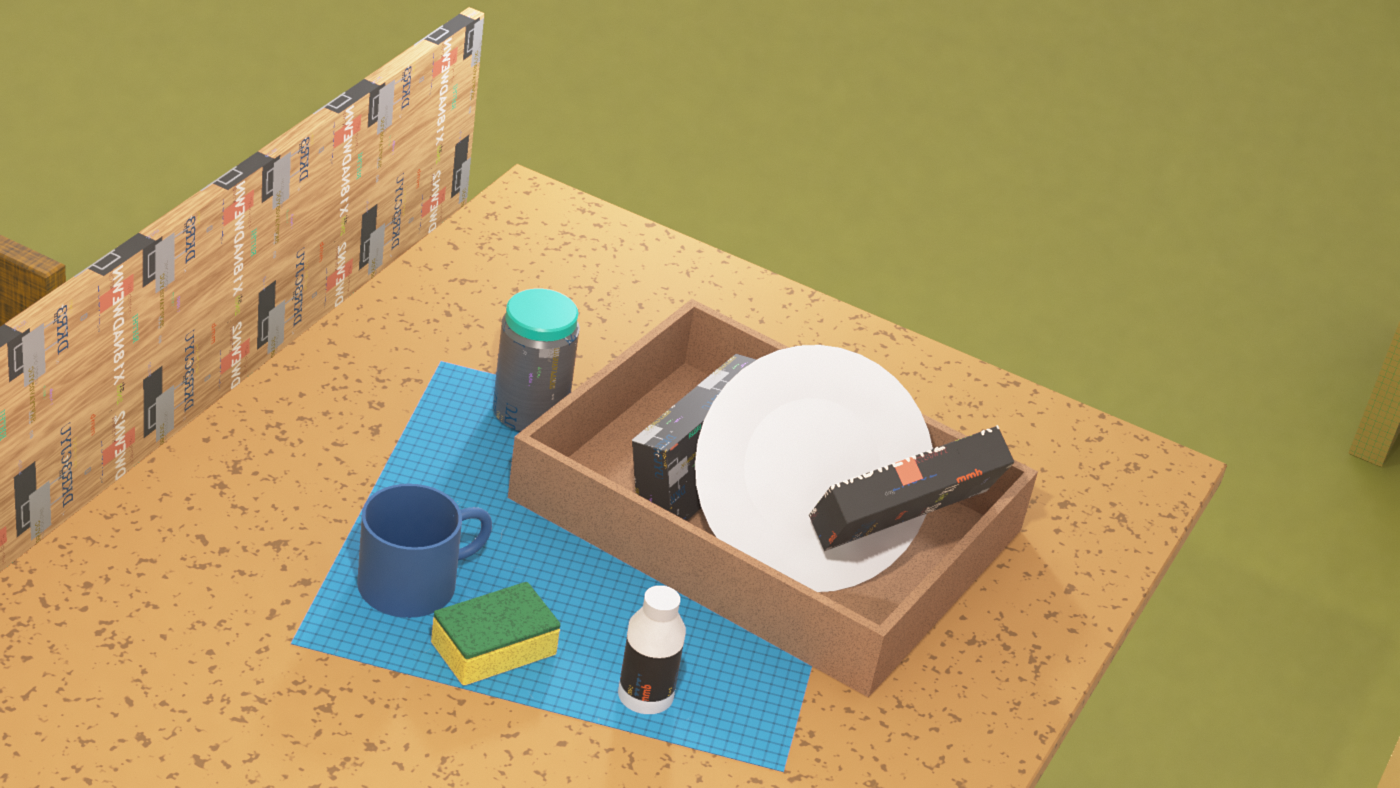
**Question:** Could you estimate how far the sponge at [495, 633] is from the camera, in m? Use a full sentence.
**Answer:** Measured from the camera, the sponge at [495, 633] is 2.08 m away.

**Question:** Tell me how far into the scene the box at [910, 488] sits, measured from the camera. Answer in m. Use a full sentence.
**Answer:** The estimated depth of the box at [910, 488] from the camera is 2.16 m.

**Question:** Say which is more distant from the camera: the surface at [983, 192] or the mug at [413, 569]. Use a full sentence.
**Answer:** Between the surface at [983, 192] and the mug at [413, 569], the greater distance from the camera belongs to the surface at [983, 192].

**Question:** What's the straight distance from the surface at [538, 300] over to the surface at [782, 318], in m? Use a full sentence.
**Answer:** From the surface at [538, 300] to the surface at [782, 318] it is 0.35 m.

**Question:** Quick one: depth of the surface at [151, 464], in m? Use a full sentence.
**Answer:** The picture puts the surface at [151, 464] at a depth of 2.25 m.

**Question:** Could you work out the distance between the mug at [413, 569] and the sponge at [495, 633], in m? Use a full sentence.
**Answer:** The straight-line distance between the mug at [413, 569] and the sponge at [495, 633] is 0.09 m.

